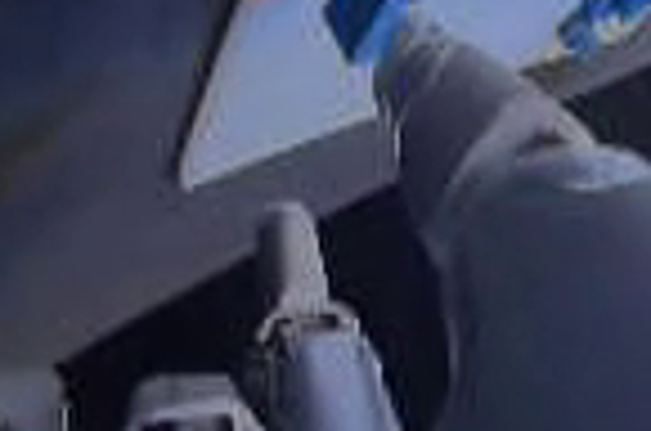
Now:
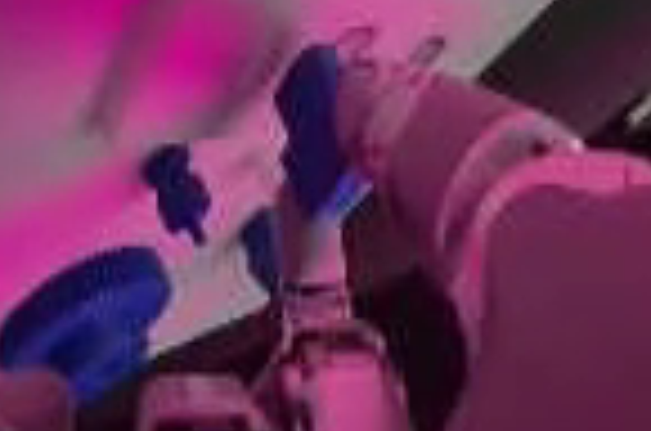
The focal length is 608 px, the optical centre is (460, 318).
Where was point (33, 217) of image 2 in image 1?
out of view
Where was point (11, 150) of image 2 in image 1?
out of view
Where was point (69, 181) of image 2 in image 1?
out of view
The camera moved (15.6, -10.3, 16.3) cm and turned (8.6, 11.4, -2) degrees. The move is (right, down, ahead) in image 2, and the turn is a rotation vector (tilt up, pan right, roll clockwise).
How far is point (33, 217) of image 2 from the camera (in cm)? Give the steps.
In image 1: out of view, so can't triangulate
Depth by eye ≈ 11.8 cm
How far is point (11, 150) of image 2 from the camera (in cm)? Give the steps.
In image 1: out of view, so can't triangulate
Depth by eye ≈ 9.4 cm
